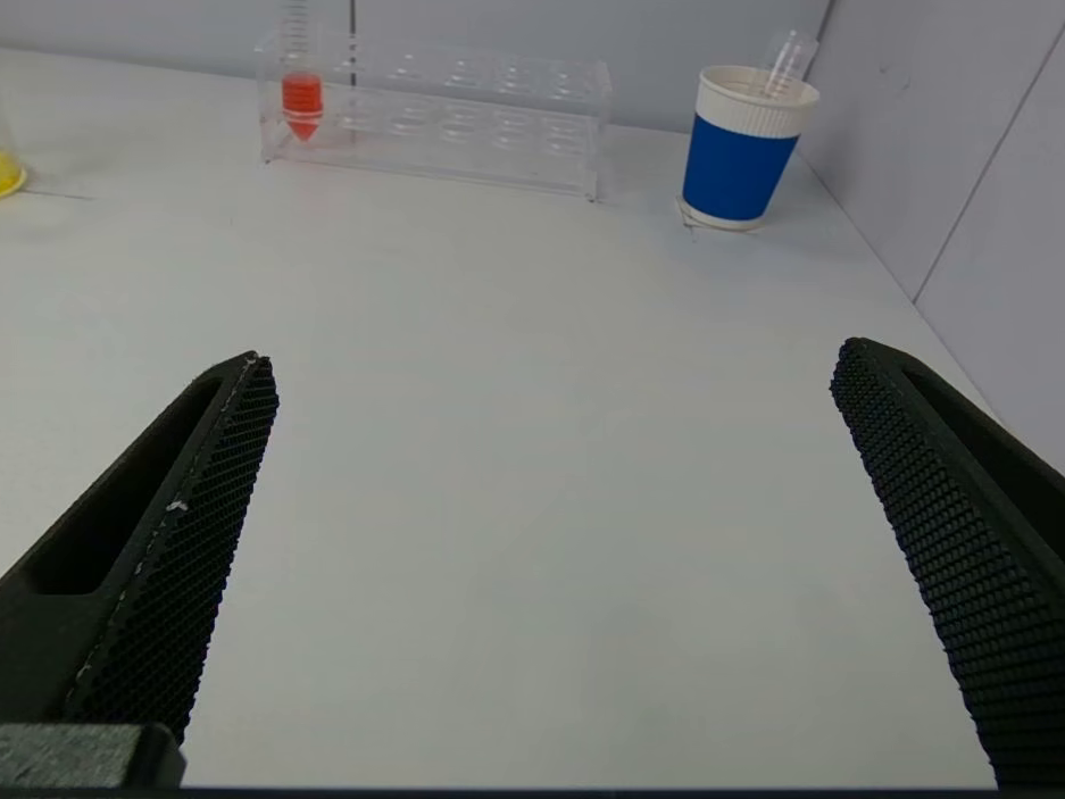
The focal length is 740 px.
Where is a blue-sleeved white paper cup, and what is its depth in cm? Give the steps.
Location: (747, 124)
Edges: (719, 227), (756, 96)
Apparent size = sqrt((756 - 719)^2 + (227 - 96)^2) = 136 px
Physical size ≈ 8.7 cm
Distance from the camera = focal length * physical size / apparent size = 740 * 8.7 / 136 = 47.3 cm
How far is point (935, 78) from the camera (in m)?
0.455
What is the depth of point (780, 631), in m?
0.255
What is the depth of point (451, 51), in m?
0.641
